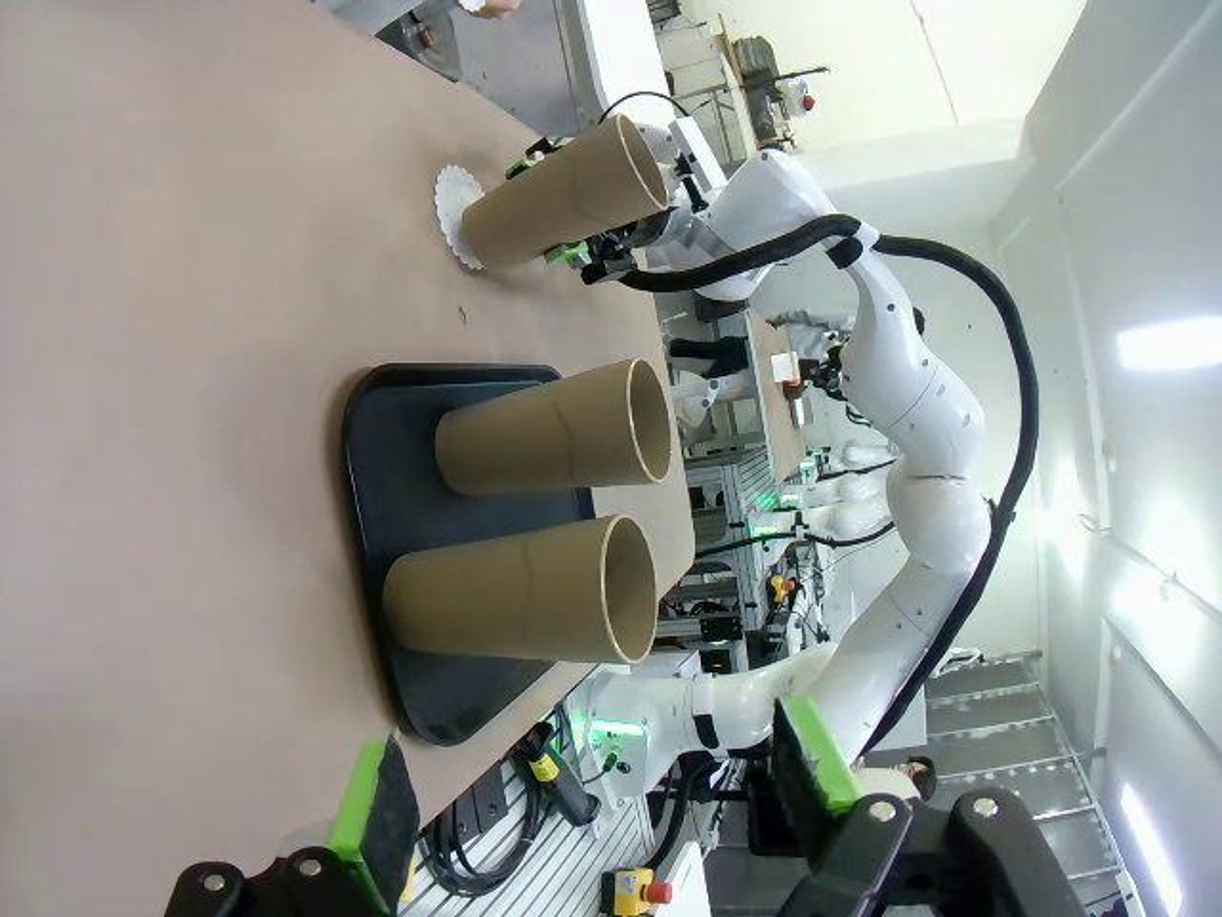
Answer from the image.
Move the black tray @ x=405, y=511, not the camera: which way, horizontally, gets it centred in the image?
right

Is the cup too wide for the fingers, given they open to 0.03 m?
Yes.

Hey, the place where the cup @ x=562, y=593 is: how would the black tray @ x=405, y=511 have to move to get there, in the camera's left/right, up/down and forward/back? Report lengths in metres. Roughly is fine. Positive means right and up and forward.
[0.11, -0.04, -0.09]

